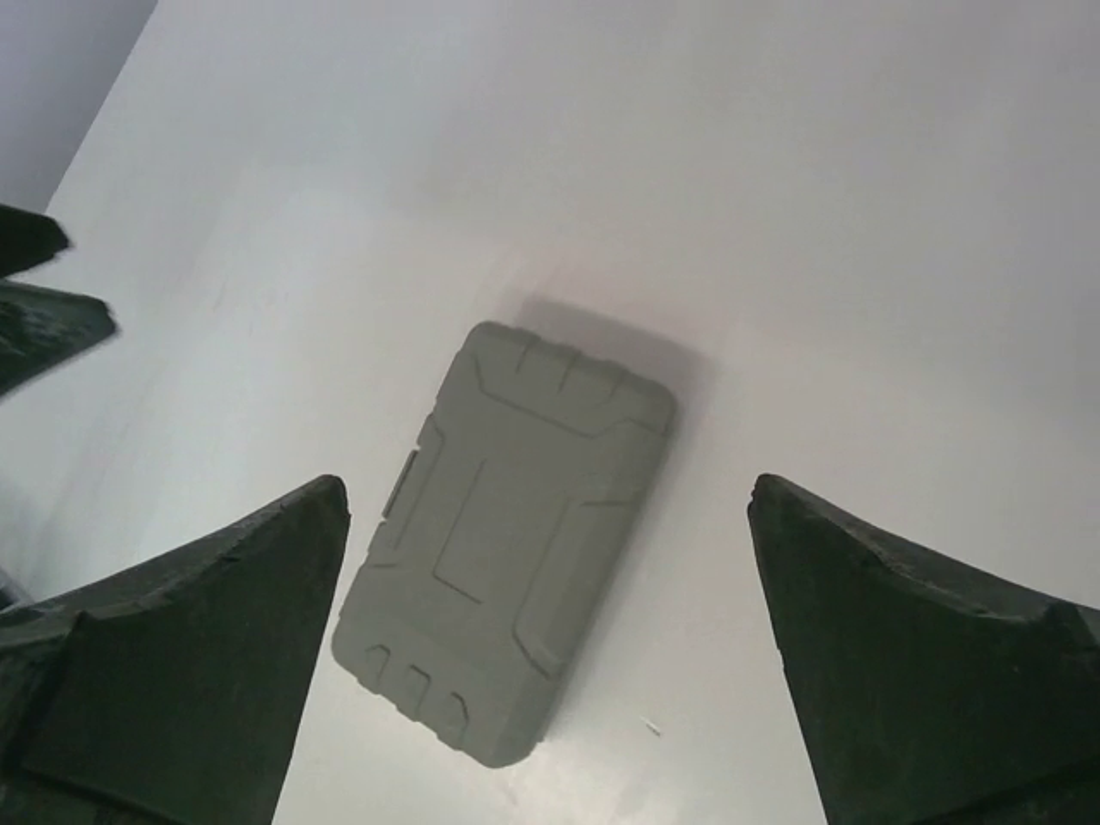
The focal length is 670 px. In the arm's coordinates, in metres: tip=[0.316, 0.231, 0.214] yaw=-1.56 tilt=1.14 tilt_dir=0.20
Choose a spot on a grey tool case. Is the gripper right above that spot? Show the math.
Grey tool case: pixel (509, 514)
Going straight down, the gripper lands at: (700, 526)
Gap right in the picture ≈ -0.084 m
Gap up in the picture ≈ 0.005 m
Picture right, in the arm's axes = (cos(yaw), sin(yaw)) = (cos(-1.56), sin(-1.56)) = (0.011, -1.000)
Picture up, in the arm's axes = (-sin(yaw), cos(yaw)) = (1.000, 0.011)
Move = gap right * picture right + gap up * picture up = -0.084 * (0.011, -1.000) + 0.005 * (1.000, 0.011) = (0.004, 0.084) m
Goal = tip + move = (0.316, 0.231) + (0.004, 0.084) = (0.320, 0.315) m
Length of the move = sqrt(0.004^2 + 0.084^2) = 0.084 m
Lined up (within 0.02 m)? 0.084 >= 0.02, so no
